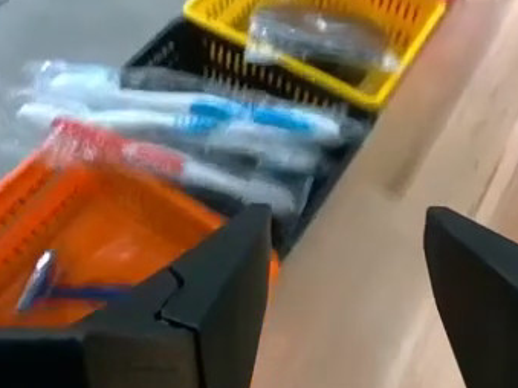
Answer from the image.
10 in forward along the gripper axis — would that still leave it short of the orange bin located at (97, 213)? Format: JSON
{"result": false}
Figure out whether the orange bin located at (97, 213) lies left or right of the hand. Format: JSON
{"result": "left"}
